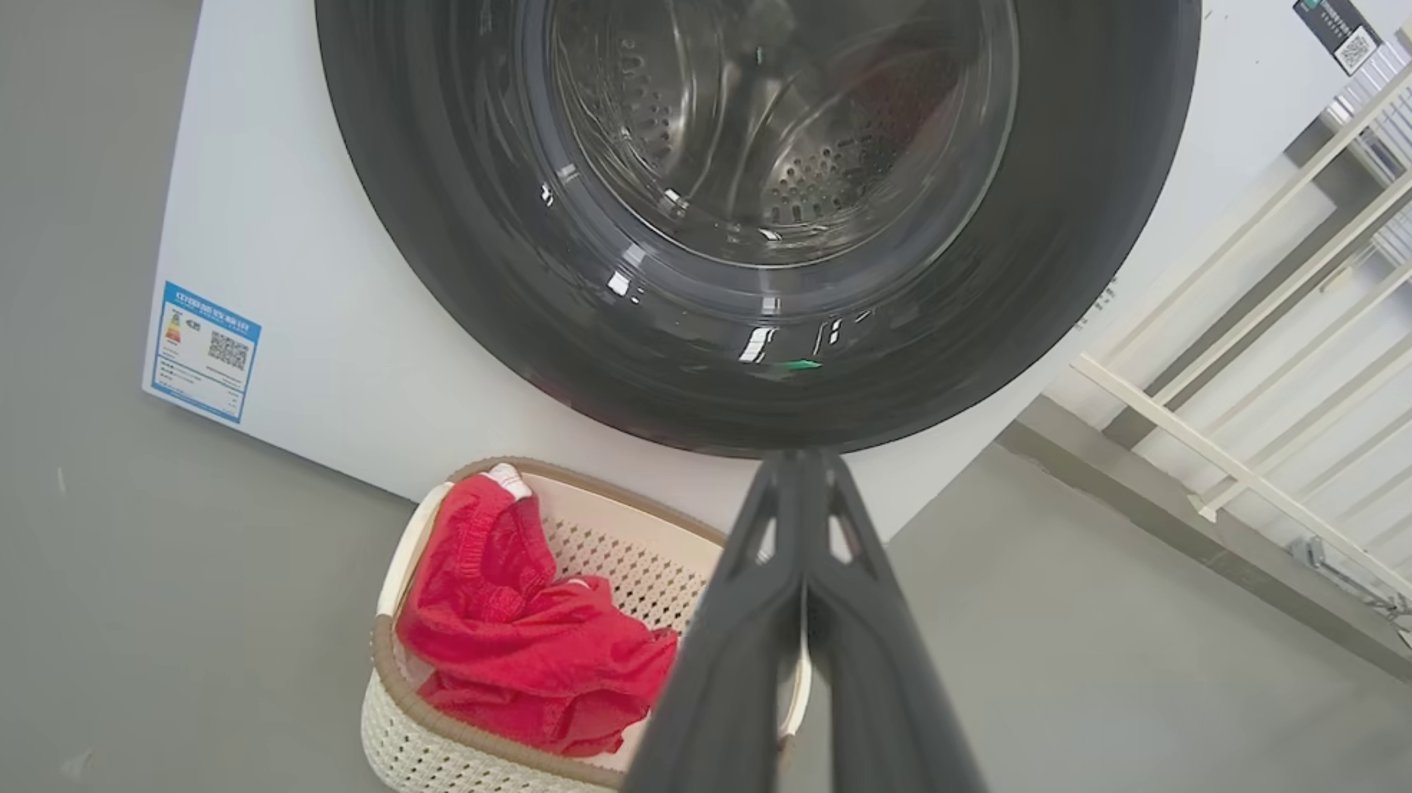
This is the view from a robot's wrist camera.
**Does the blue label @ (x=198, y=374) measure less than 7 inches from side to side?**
yep

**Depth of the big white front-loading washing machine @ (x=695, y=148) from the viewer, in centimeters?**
49 centimeters

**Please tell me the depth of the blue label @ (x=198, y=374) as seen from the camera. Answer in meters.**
0.53 meters

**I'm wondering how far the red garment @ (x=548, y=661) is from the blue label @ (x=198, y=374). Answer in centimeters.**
37 centimeters

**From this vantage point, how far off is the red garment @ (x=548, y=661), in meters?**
0.44 meters

